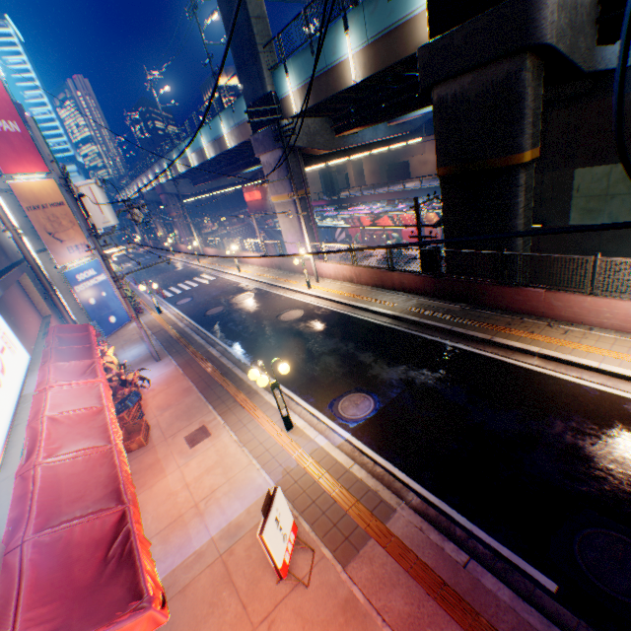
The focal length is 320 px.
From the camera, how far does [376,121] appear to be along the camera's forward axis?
18.8 m

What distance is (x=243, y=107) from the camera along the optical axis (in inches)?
892

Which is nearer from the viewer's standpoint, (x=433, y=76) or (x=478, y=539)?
(x=478, y=539)

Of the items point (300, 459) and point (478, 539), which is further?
point (300, 459)

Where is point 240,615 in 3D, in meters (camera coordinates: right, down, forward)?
(-1.26, 5.01, 5.26)

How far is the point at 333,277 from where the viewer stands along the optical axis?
19016 millimetres

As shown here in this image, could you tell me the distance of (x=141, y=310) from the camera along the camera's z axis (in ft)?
73.0

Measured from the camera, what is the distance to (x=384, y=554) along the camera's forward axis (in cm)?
556

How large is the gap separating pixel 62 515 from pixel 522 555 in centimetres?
672

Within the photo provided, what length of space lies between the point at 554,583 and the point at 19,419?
29.3 ft

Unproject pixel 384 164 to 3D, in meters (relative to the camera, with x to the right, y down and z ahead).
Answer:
(13.97, -30.85, 64.31)

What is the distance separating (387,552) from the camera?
5.57 metres

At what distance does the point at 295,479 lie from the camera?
24.1 ft

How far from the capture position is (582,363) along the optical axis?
848 centimetres

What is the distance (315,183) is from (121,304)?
1959 inches

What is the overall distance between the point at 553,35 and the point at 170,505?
53.8 feet

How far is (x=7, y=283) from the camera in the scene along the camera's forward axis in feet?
26.0

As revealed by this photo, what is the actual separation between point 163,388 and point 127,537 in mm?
10080

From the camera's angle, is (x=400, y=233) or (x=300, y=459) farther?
(x=400, y=233)

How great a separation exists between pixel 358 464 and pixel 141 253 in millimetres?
61109

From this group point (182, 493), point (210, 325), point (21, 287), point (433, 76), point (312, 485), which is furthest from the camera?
point (210, 325)

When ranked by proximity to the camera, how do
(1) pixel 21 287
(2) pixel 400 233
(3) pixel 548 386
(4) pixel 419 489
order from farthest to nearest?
(2) pixel 400 233 > (1) pixel 21 287 > (3) pixel 548 386 > (4) pixel 419 489

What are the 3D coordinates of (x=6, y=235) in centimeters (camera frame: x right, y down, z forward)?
(-1085, -282, 1108)
